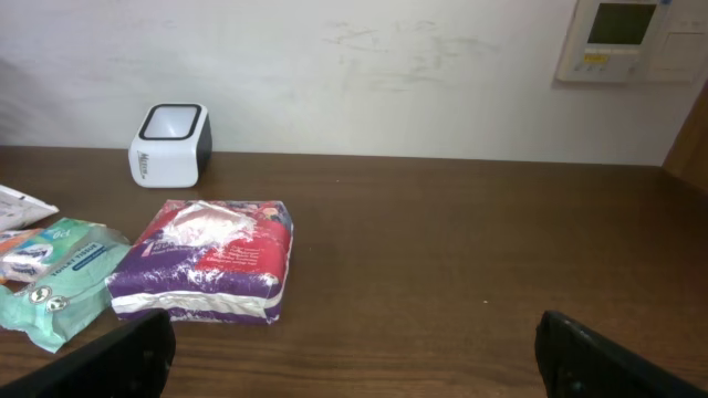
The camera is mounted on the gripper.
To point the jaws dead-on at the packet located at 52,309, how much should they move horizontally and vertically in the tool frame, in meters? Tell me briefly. Go 0.224 meters left and 0.115 meters down.
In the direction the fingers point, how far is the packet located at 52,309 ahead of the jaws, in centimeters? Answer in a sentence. Counting only the direction the gripper points, the packet located at 52,309 is ahead of the jaw tips by 13.4 centimeters.
